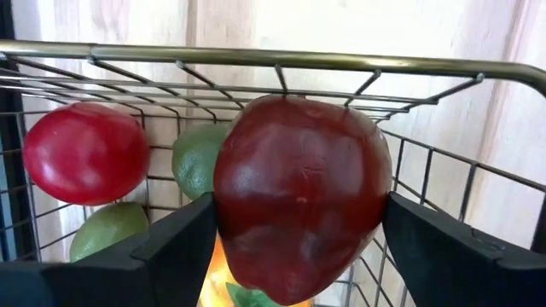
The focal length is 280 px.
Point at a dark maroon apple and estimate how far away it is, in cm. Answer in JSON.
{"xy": [300, 194], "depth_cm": 8.6}
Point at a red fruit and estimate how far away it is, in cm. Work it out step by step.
Location: (85, 153)
Opposite edges: (80, 204), (91, 103)
Span in pixels = √((91 - 80)² + (204 - 103)²) = 102 px
Real span ≈ 6.5 cm
Distance = focal length · real span / span in pixels = 280 · 6.5 / 102 = 17.8 cm
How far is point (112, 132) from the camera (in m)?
0.17
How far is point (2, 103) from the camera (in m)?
0.21
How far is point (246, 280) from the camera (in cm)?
10.2
